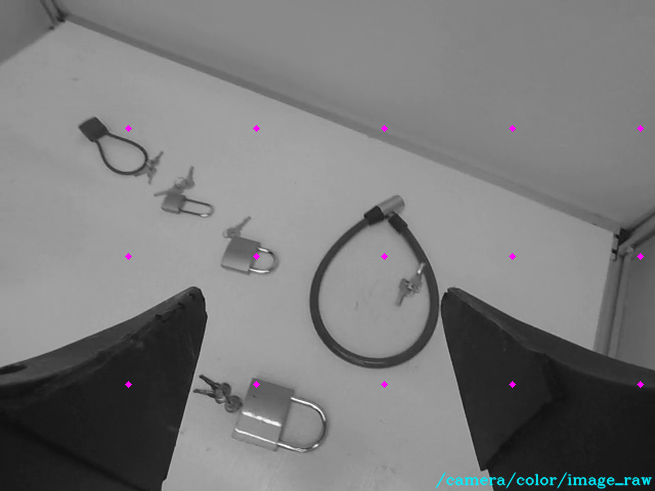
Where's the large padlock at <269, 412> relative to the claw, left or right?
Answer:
Left
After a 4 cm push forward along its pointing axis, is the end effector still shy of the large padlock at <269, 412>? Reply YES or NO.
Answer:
YES
